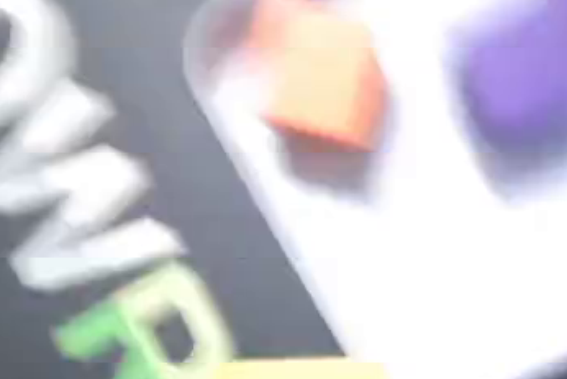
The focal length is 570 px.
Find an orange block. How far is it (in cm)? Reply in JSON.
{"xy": [331, 94], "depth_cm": 11.2}
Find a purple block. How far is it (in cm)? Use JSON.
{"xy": [525, 64], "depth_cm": 10.6}
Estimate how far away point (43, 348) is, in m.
0.14
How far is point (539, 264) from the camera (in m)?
0.13
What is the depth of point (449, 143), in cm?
13.3
